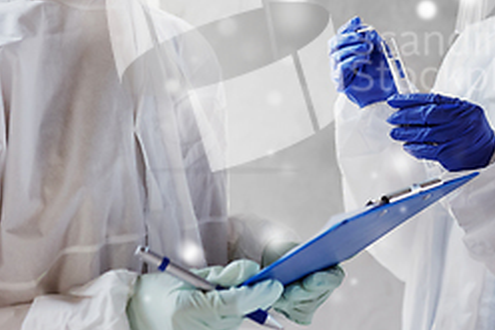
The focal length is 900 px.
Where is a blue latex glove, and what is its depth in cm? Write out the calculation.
Location: (444, 131)
Edge pixels: (390, 105), (494, 151)
Size in the image = √((494 − 390)² + (151 − 105)²) = 114 px
True size ≈ 12.5 cm
Distance = focal length × true size / size in the image = 900 × 12.5 / 114 = 98.7 cm
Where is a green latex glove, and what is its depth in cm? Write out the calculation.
Location: (302, 289)
Edge pixels: (272, 245), (318, 309)
Size in the image = √((318 − 272)² + (309 − 245)²) = 79 px
True size ≈ 8.2 cm
Distance = focal length × true size / size in the image = 900 × 8.2 / 79 = 93.4 cm
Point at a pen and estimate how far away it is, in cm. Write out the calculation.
Location: (198, 283)
Edge pixels: (136, 249), (282, 329)
Size in the image = √((282 − 136)² + (329 − 249)²) = 166 px
True size ≈ 15.2 cm
Distance = focal length × true size / size in the image = 900 × 15.2 / 166 = 82.4 cm
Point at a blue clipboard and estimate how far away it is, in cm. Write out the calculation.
Location: (356, 231)
Edge pixels: (240, 285), (478, 173)
Size in the image = √((478 − 240)² + (285 − 173)²) = 263 px
True size ≈ 25.1 cm
Distance = focal length × true size / size in the image = 900 × 25.1 / 263 = 85.9 cm
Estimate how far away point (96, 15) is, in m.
0.989
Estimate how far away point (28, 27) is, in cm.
92.6
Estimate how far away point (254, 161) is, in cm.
133.8
